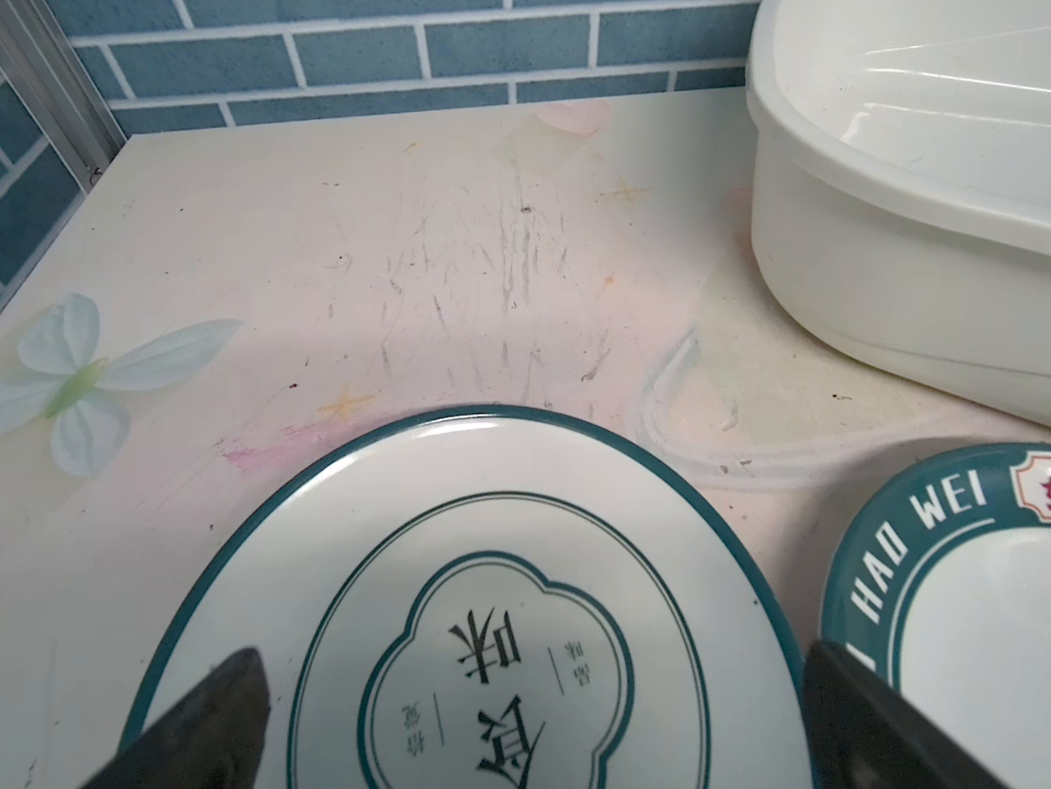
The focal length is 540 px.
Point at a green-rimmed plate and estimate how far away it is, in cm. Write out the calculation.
Pixel: (512, 620)
Edge pixels: (185, 600), (773, 600)
Apparent size = 773 - 185 = 588 px
Physical size: about 17.6 cm
Depth = focal length * physical size / apparent size = 540 * 17.6 / 588 = 16.2 cm
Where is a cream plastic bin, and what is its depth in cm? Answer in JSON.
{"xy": [1040, 100], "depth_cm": 34.9}
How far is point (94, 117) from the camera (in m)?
0.398
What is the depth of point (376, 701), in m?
0.158
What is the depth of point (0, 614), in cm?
18.3
